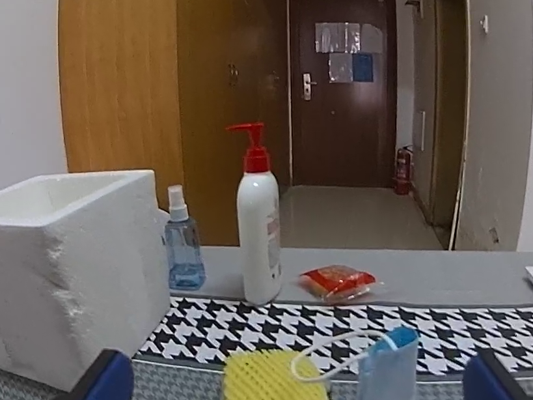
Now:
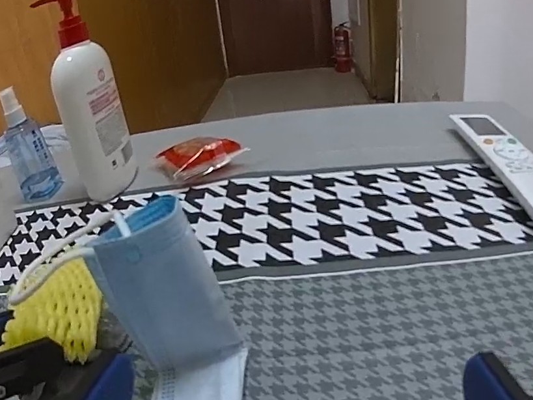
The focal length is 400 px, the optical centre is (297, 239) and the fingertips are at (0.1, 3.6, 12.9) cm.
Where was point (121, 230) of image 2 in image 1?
[390, 347]
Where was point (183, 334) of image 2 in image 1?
out of view
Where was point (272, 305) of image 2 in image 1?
out of view
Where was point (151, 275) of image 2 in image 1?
[395, 375]
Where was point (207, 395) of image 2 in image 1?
out of view
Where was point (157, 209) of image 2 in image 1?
[402, 335]
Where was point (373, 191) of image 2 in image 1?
[475, 325]
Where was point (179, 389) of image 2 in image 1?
out of view
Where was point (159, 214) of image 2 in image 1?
[409, 338]
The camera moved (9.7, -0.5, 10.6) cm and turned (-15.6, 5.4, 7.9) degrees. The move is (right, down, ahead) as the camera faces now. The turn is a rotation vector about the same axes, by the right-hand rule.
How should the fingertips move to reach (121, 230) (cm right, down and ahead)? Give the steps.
Match in image 1: (390, 347)
Lens distortion: too large to triangulate
Depth by eye ~ 12.7 cm
Right of the camera ~ -6.0 cm
Down from the camera ~ -0.3 cm
From the fingertips = (right, down, depth) - fingertips = (-6.0, -0.3, 12.7) - (0.1, 3.6, 12.9) = (-6.1, -3.9, -0.2) cm
Between the fingers? no
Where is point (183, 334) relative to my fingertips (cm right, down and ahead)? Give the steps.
Match in image 1: out of view, so can't triangulate
Depth by eye ~ 16.8 cm
Right of the camera ~ -5.0 cm
Down from the camera ~ 4.2 cm
From the fingertips = (right, down, depth) - fingertips = (-5.0, 4.2, 16.8) - (0.1, 3.6, 12.9) = (-5.1, 0.6, 3.9) cm
Between the fingers? no
